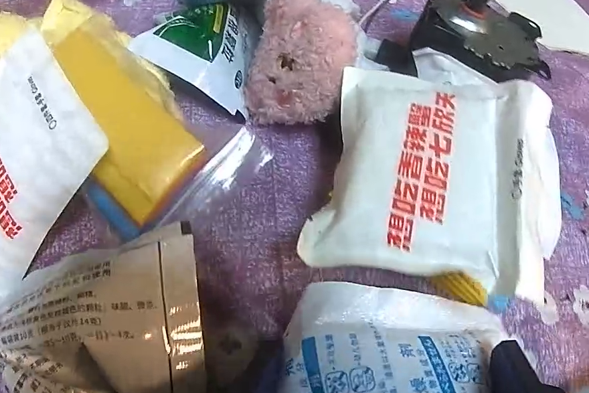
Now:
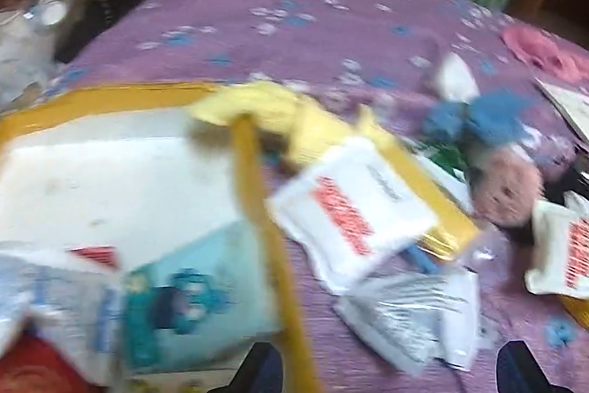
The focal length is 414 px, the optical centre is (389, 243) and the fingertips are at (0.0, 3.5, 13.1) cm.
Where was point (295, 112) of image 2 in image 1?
out of view
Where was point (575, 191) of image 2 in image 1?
[436, 47]
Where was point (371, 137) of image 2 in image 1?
[48, 29]
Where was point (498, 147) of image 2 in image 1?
out of view
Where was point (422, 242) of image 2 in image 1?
[108, 190]
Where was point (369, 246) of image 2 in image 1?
[15, 217]
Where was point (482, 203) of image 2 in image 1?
[254, 91]
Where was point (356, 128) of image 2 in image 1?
[40, 23]
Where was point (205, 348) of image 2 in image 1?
out of view
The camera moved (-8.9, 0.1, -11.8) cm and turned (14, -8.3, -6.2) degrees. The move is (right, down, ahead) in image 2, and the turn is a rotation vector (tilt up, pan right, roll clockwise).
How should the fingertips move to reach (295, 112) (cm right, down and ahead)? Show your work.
Same point in image 1: out of view, so can't triangulate
Depth ~ 22.6 cm
Right of the camera ~ -5.4 cm
Down from the camera ~ -7.5 cm
Offset = (right, down, depth) - fingertips = (-5.4, -7.5, 22.6) - (0.0, 3.5, 13.1) = (-5.4, -11.0, 9.5) cm
Between the fingers? no
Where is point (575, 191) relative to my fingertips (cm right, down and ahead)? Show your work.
Same point in image 1: (436, 47)
Lens distortion: too large to triangulate
Depth ~ 27.9 cm
Right of the camera ~ 13.7 cm
Down from the camera ~ -3.8 cm
Offset = (right, down, depth) - fingertips = (13.7, -3.8, 27.9) - (0.0, 3.5, 13.1) = (13.7, -7.3, 14.8) cm
Between the fingers? no
